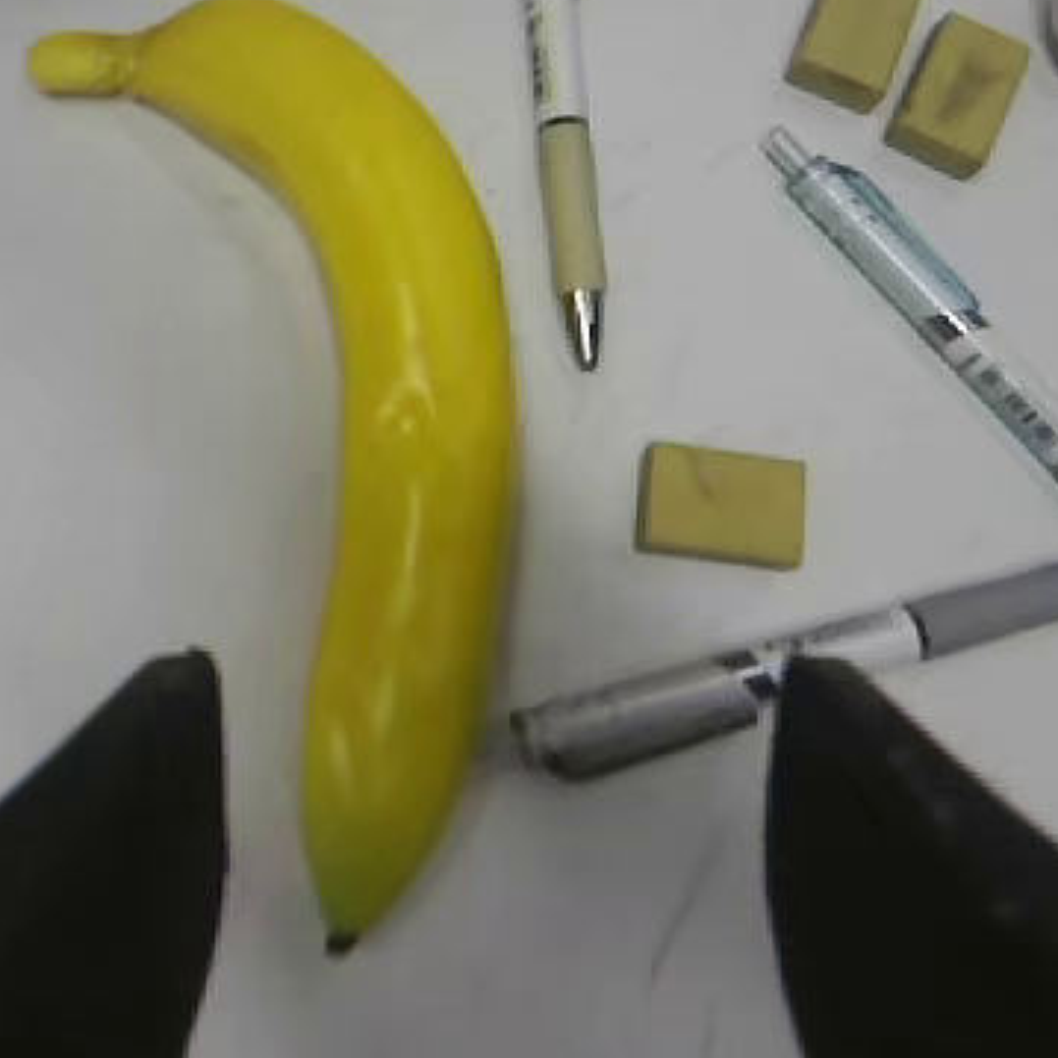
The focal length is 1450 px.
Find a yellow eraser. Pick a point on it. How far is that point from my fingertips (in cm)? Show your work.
Where the fingertips would meet: at (497, 798), depth ≈ 12.0 cm
Yellow eraser: at (853, 42), depth ≈ 32.5 cm
Ahead = object depth - fingertip depth = 32.5 - 12.0 = 20.5 cm
Right of the fingertips ≈ 8.4 cm
Down from the fingertips ≈ -10.9 cm
Straight-line distance = √(ahead² + right² + down²) = √(20.5² + 8.4² + (-10.9)²) = 24.7 cm
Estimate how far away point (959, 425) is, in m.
0.31
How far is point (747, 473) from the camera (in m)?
0.29
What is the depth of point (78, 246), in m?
0.30
